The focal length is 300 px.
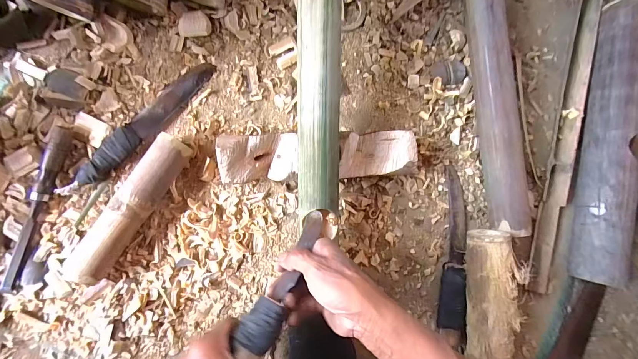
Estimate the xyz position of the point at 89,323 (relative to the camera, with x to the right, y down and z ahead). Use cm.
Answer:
(-33.4, 20.9, 44.2)

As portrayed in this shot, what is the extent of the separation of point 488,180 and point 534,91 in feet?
0.66

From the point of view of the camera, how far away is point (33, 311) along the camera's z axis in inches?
16.95

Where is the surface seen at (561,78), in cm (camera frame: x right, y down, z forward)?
(43.8, -18.3, 54.7)

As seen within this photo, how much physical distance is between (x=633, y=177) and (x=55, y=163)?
875 millimetres

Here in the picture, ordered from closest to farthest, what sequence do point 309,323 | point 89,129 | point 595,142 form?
point 309,323, point 89,129, point 595,142

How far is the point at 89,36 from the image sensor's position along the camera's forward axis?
448 millimetres

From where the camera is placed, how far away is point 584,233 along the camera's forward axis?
1.655 feet

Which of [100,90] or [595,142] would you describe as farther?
[595,142]

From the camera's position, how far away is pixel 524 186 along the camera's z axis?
47.5cm

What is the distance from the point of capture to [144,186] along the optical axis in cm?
42.3

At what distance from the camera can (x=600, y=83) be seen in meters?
0.53

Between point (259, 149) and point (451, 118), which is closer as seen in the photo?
point (259, 149)

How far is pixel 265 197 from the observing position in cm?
48.9

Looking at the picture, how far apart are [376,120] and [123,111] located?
0.40m

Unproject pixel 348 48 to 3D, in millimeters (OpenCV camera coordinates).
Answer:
(49, -223, 516)

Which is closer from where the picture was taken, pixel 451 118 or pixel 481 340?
pixel 481 340

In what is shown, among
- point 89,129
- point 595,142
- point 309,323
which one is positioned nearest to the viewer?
point 309,323

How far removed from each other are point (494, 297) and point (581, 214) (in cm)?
22.8

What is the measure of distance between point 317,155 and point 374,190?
151 mm

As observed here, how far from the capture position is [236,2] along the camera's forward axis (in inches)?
19.34

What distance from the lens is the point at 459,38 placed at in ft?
1.75

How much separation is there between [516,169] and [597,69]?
261 mm
